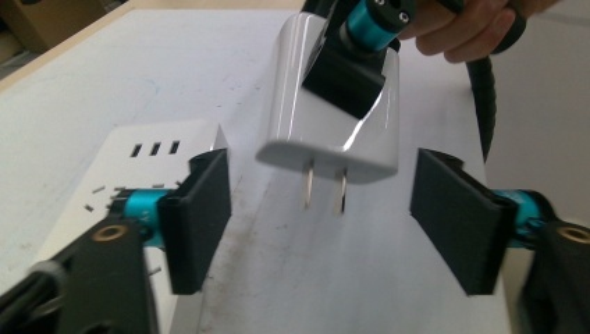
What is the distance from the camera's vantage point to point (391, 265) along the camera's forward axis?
0.554 ft

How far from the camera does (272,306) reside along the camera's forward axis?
0.160 meters

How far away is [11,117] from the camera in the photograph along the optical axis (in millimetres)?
314

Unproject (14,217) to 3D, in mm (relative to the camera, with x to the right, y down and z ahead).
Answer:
(-207, 37, 221)

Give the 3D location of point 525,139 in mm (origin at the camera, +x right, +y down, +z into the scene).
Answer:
(720, -85, 939)

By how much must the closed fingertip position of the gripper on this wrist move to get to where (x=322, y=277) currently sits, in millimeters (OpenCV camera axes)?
(5, 54, 55)

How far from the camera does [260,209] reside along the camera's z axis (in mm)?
203

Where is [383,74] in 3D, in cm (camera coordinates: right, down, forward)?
(3.1, -3.2, 10.5)

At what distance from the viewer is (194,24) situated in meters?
0.428

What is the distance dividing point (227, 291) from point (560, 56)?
1234mm

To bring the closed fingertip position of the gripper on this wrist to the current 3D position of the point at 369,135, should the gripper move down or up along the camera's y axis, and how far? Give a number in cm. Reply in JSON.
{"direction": "up", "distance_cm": 1.8}

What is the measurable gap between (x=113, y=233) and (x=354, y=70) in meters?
0.079

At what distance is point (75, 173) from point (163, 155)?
0.100m

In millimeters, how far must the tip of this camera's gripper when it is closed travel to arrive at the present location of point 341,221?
84

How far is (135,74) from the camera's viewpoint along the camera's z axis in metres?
0.348

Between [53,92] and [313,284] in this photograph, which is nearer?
[313,284]

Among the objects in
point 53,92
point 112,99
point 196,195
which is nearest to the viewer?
point 196,195

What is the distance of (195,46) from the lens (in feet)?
1.244

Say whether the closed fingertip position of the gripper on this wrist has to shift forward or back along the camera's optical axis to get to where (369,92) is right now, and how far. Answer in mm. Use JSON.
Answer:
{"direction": "back", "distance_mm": 19}

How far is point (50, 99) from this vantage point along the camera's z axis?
0.331 metres

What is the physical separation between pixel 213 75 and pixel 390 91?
26.2 cm

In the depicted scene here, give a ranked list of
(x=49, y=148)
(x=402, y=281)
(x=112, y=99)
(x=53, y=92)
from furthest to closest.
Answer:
(x=53, y=92) → (x=112, y=99) → (x=49, y=148) → (x=402, y=281)

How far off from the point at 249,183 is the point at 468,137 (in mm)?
168

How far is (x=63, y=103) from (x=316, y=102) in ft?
1.129

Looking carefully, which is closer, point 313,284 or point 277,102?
point 277,102

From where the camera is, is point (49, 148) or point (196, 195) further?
point (49, 148)

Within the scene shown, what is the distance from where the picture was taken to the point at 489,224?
0.241 feet
